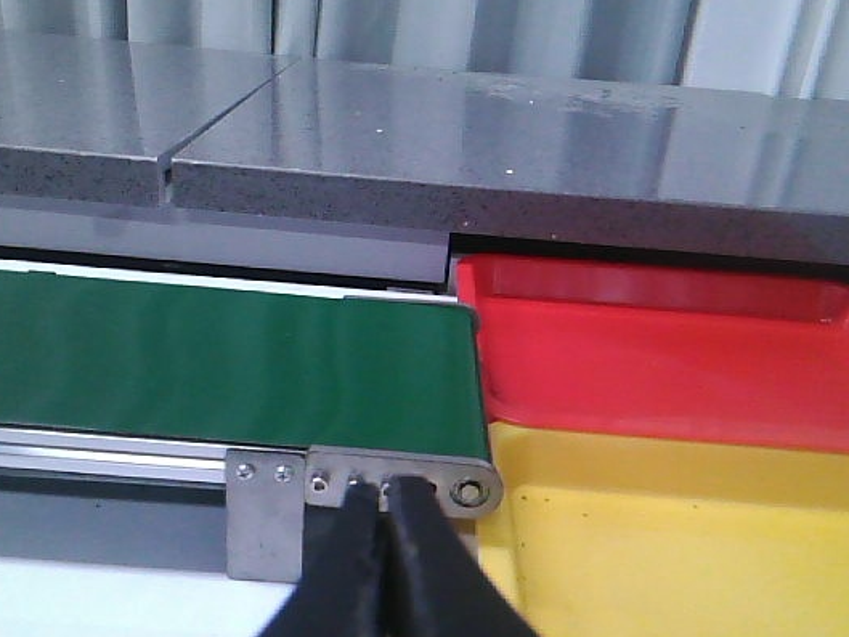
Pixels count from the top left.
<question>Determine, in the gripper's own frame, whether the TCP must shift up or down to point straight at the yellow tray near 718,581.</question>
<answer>down</answer>
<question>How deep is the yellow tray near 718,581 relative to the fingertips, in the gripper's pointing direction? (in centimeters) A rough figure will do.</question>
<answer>20</answer>
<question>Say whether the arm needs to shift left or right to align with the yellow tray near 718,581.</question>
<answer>right</answer>
